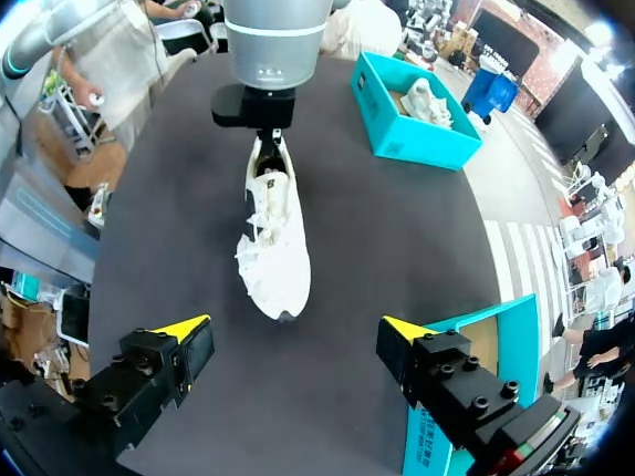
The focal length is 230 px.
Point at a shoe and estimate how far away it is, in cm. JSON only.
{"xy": [272, 254], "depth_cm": 31.9}
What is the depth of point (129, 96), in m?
0.614
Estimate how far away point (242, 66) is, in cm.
18.3
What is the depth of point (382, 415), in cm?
31.7
